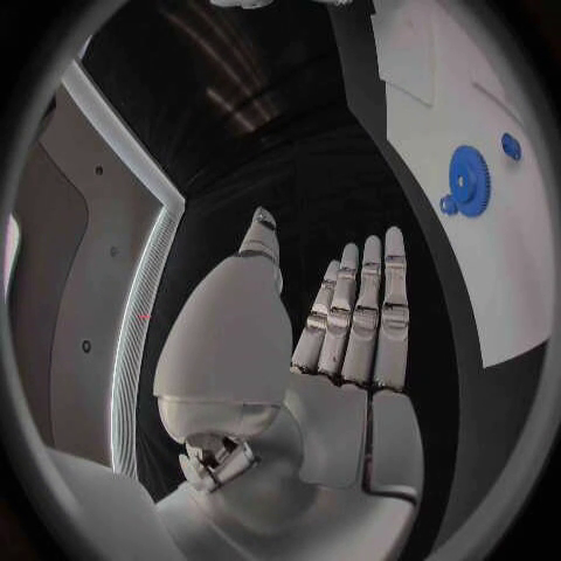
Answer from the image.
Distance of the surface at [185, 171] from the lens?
126.3 cm
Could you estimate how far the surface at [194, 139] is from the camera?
100.6 cm
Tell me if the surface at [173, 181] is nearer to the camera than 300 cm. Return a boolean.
true
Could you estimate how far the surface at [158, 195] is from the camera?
124.6 cm
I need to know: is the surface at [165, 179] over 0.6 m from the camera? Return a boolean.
true
